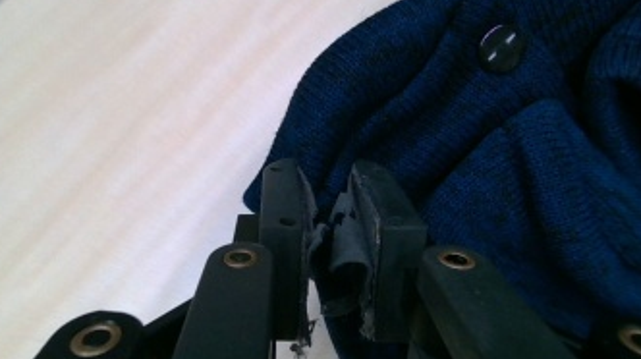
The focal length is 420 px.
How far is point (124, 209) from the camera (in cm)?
20.3
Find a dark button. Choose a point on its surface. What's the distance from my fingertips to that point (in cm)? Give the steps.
Where the fingertips would meet: pixel (323, 201), depth: about 11.4 cm
Dark button: pixel (499, 47), depth: about 9.2 cm
Ahead = object depth - fingertip depth = 9.2 - 11.4 = -2.2 cm
Right of the fingertips: about 3.7 cm
Down from the fingertips: about -3.5 cm
Total distance = sqrt(ahead^2 + right^2 + down^2) = sqrt((-2.2)^2 + 3.7^2 + (-3.5)^2) = 5.5 cm
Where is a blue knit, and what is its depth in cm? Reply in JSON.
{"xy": [555, 165], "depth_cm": 8.9}
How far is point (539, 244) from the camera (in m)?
0.095
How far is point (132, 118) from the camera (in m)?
0.222
